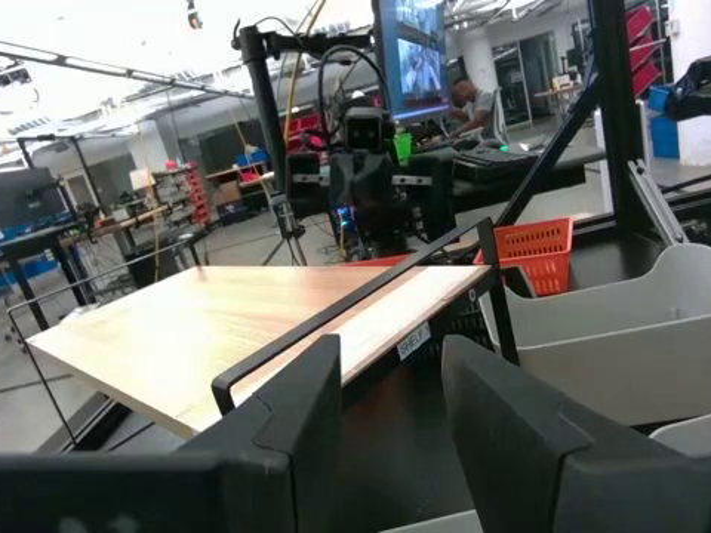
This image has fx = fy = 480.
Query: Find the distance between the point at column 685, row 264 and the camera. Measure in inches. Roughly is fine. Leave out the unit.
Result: 18
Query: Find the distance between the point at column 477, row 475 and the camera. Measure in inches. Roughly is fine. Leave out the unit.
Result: 3
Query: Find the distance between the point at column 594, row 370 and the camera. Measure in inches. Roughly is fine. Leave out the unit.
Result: 14
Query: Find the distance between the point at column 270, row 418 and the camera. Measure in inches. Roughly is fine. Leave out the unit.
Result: 3
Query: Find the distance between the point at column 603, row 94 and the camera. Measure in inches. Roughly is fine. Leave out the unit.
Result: 26
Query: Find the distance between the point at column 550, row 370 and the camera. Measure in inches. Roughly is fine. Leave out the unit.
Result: 15
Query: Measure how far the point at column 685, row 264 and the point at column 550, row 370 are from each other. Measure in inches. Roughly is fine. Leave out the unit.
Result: 7
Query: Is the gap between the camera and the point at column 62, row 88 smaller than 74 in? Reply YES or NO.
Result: NO
